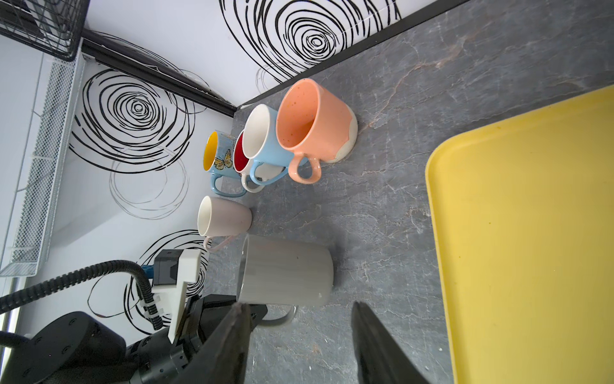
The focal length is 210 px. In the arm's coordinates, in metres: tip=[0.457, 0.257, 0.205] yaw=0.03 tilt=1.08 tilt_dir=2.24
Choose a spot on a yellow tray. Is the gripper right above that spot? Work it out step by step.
Yellow tray: pixel (521, 176)
Going straight down, the gripper lands at: (438, 285)
Offset right in the picture ≈ 0.080 m
Offset up in the picture ≈ 0.085 m
Picture right, in the arm's axes = (cos(yaw), sin(yaw)) = (cos(0.03), sin(0.03)) = (1.000, 0.030)
Picture up, in the arm's axes = (-sin(yaw), cos(yaw)) = (-0.030, 1.000)
Move = offset right × picture right + offset up × picture up = 0.080 × (1.000, 0.030) + 0.085 × (-0.030, 1.000) = (0.077, 0.087) m
Goal = tip + move = (0.457, 0.257) + (0.077, 0.087) = (0.534, 0.344) m
Distance to move = √(0.077² + 0.087²) = 0.116 m
Lined up (within 0.02 m)? 0.116 ≥ 0.02, so no
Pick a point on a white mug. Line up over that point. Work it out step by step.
White mug: pixel (224, 218)
Going straight down, the gripper lands at: (438, 285)
Offset right in the picture ≈ -0.365 m
Offset up in the picture ≈ 0.111 m
Picture right, in the arm's axes = (cos(yaw), sin(yaw)) = (cos(0.03), sin(0.03)) = (1.000, 0.030)
Picture up, in the arm's axes = (-sin(yaw), cos(yaw)) = (-0.030, 1.000)
Move = offset right × picture right + offset up × picture up = -0.365 × (1.000, 0.030) + 0.111 × (-0.030, 1.000) = (-0.368, 0.100) m
Goal = tip + move = (0.457, 0.257) + (-0.368, 0.100) = (0.089, 0.357) m
Distance to move = √((-0.368)² + 0.100²) = 0.381 m
Lined up before moving (within 0.02 m)? 0.381 ≥ 0.02, so no
